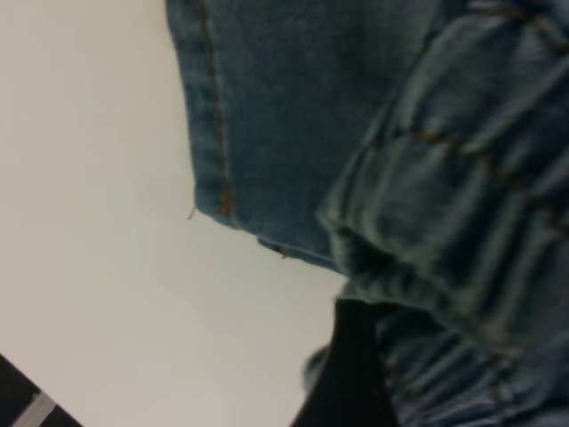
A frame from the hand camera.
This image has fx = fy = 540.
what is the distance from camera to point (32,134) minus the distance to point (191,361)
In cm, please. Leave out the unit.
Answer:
-6.6
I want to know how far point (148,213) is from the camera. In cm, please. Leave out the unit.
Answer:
27.6
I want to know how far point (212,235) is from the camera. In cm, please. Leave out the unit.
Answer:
27.0
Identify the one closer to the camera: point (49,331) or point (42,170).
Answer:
point (42,170)
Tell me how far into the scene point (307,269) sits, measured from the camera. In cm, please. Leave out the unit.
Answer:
25.8
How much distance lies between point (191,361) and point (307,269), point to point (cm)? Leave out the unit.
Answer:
12.4
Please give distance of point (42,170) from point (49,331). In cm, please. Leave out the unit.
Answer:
14.7
